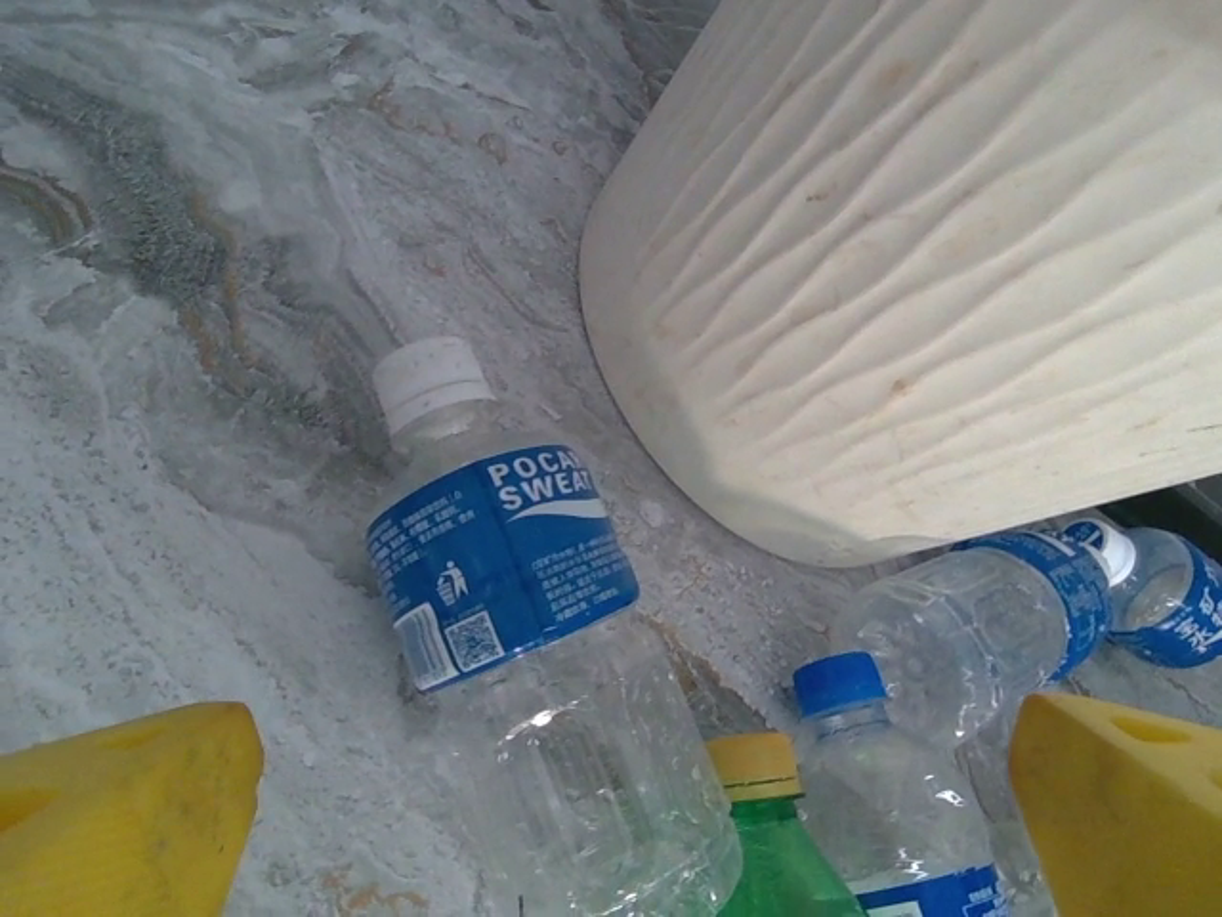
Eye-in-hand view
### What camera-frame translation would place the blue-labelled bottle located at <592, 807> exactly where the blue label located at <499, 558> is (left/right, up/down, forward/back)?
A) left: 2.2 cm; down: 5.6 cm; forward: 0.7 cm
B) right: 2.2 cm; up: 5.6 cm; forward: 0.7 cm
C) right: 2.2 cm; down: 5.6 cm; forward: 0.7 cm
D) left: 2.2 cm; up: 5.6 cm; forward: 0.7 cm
D

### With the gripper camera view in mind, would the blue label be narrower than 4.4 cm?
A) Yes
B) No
B

